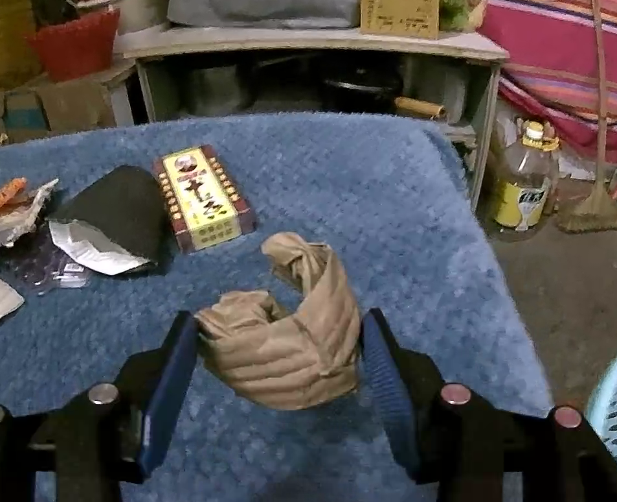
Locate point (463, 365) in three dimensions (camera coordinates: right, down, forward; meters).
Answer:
(0.086, 0.064, 0.204)

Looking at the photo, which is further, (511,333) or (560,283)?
(560,283)

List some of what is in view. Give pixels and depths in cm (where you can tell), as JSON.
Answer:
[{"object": "low cabinet", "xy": [314, 72]}, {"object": "foil-lined black packet", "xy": [121, 215], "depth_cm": 25.2}, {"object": "oil bottle", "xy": [524, 183], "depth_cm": 95.7}, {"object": "crumpled tan paper wrapper", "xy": [294, 339], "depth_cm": 10.6}, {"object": "yellow box", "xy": [205, 202], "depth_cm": 30.0}, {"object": "broom", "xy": [599, 202], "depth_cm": 105.1}]

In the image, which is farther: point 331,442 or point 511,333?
point 511,333

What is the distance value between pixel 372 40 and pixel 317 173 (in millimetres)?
429

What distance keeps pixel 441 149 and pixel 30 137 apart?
812 mm

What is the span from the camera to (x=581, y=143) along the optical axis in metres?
1.066

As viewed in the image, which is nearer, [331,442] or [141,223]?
[331,442]

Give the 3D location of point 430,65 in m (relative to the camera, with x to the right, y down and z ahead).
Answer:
(0.264, -0.382, 0.746)

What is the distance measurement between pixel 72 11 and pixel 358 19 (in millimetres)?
738

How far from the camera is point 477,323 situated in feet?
0.735

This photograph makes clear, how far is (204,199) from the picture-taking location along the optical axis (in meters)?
0.303

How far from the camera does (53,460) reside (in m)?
0.063

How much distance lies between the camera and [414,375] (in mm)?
88

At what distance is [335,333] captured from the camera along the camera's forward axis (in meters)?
0.107

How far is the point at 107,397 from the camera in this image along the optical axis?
0.238 feet

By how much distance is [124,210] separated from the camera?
255 mm

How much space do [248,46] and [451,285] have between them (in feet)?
1.985
